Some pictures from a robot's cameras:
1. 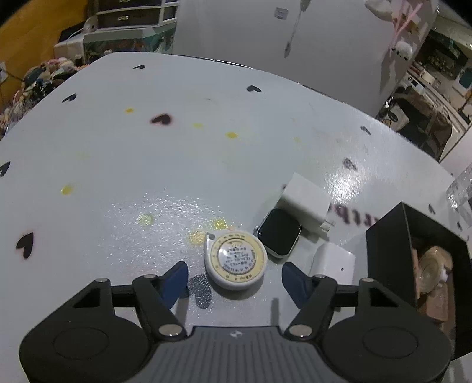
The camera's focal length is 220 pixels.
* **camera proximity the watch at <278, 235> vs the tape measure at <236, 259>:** The tape measure
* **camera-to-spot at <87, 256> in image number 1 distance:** 16.4 centimetres
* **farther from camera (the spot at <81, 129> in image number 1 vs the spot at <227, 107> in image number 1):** The spot at <227, 107> in image number 1
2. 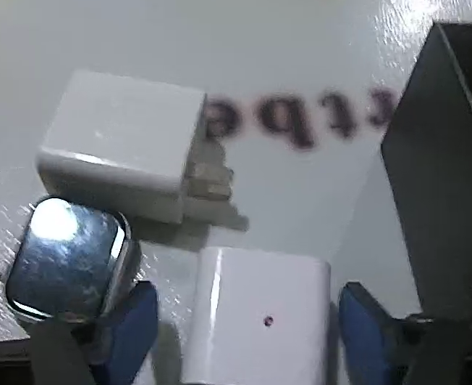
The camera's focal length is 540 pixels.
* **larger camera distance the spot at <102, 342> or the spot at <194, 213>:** The spot at <194, 213>
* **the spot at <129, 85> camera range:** 18.6 centimetres
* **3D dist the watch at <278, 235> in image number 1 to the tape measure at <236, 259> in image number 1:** 5.0 centimetres
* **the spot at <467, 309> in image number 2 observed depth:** 14.5 centimetres
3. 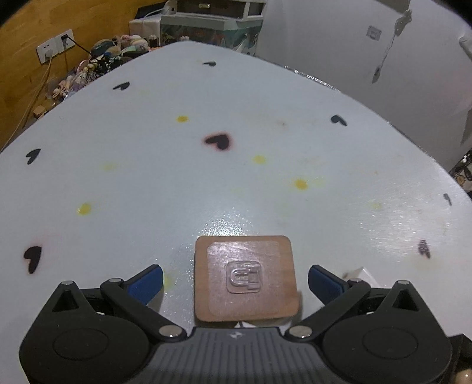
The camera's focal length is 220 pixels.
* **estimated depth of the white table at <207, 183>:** 20.6 centimetres
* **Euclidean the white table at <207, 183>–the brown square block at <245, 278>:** 9.8 centimetres
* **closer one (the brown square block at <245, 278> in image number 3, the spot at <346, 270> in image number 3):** The brown square block at <245, 278> in image number 3
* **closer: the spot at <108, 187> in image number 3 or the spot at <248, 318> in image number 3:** The spot at <248, 318> in image number 3
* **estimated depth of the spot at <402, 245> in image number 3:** 19.9 centimetres
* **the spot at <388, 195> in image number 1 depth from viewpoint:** 29.1 centimetres
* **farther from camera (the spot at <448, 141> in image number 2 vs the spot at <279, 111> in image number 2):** The spot at <279, 111> in image number 2
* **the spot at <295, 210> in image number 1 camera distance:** 20.8 centimetres
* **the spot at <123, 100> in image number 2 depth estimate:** 18.2 centimetres
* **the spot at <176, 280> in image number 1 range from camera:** 11.7 centimetres
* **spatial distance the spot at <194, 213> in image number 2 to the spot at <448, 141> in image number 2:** 9.1 centimetres
